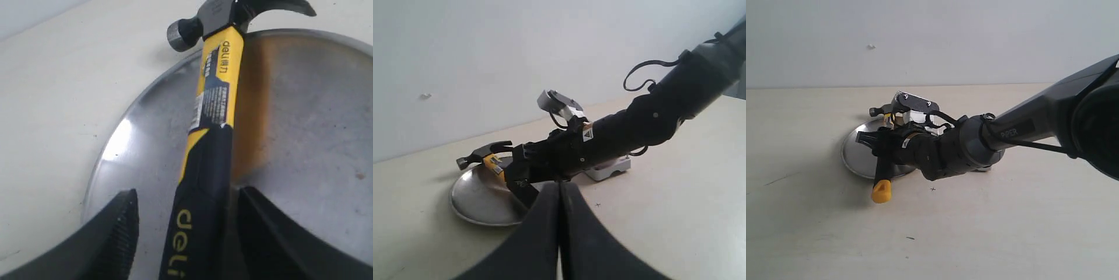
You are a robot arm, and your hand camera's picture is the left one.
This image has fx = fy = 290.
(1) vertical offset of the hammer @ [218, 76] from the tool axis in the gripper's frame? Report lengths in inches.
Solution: up by 1.8
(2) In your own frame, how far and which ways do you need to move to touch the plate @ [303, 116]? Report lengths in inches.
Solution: right by 2.5 / up by 1.0 / forward by 1.9
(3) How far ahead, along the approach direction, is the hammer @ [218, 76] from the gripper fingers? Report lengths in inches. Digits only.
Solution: 2.0
